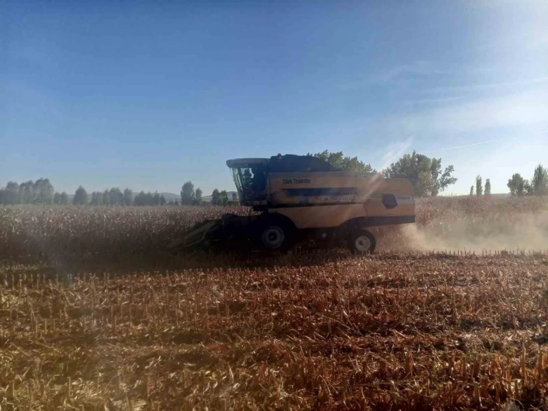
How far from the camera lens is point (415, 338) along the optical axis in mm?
4227

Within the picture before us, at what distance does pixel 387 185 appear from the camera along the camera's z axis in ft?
35.7

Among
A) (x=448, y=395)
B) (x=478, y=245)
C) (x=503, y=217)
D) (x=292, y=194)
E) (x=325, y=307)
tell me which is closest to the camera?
(x=448, y=395)

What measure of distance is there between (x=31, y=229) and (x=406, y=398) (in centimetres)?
1154

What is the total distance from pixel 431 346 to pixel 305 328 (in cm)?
134

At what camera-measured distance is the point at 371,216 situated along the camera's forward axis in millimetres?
10852

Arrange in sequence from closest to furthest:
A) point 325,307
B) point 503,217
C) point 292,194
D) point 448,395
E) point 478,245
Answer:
point 448,395 < point 325,307 < point 292,194 < point 478,245 < point 503,217

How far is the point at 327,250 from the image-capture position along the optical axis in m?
10.9

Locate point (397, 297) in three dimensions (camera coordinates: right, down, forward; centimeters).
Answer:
(168, 125, 538)

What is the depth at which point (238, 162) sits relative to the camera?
1116 cm

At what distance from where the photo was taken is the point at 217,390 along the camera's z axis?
312 centimetres

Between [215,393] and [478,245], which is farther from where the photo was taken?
[478,245]

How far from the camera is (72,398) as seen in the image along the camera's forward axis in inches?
121

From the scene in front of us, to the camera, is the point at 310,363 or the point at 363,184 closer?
the point at 310,363

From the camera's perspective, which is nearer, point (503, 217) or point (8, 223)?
point (8, 223)

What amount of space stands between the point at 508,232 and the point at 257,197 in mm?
10424

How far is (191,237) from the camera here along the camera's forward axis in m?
10.6

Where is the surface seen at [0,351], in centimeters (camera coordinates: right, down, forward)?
(-278, 149, 403)

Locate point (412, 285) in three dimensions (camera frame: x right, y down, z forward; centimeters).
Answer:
(220, 127, 627)

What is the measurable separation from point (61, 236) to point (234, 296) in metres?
7.98

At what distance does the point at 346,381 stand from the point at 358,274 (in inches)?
152

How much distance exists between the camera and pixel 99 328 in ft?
15.1

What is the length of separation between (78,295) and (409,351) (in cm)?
459
